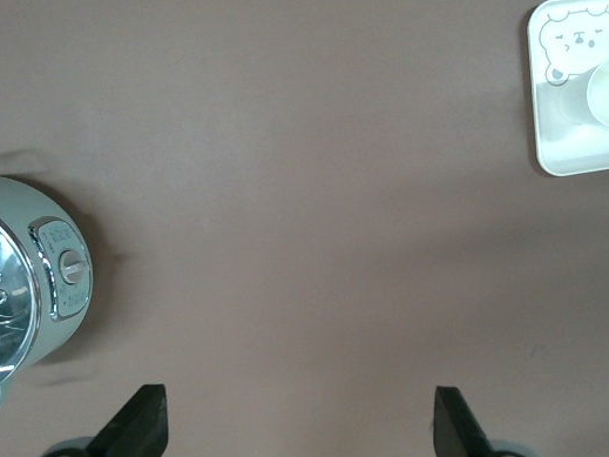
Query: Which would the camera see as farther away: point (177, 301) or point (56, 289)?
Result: Point (177, 301)
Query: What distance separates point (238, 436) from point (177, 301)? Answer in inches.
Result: 8.6in
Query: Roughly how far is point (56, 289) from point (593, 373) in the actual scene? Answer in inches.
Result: 28.3in
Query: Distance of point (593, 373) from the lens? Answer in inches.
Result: 24.7in
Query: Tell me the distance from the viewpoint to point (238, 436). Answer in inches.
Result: 25.8in
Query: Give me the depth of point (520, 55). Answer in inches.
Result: 22.6in
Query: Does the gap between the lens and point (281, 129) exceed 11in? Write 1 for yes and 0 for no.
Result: 1
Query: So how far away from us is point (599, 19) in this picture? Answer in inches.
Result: 22.2in
